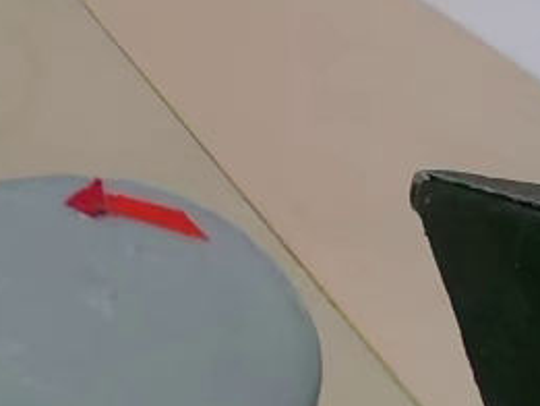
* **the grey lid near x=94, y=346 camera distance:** 79 millimeters
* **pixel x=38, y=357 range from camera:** 76 millimeters
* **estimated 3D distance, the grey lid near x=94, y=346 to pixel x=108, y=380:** 4 millimeters
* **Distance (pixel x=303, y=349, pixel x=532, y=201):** 27 millimeters
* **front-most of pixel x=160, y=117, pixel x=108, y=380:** pixel x=108, y=380
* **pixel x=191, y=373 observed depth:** 80 millimeters
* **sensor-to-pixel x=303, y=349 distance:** 89 millimeters
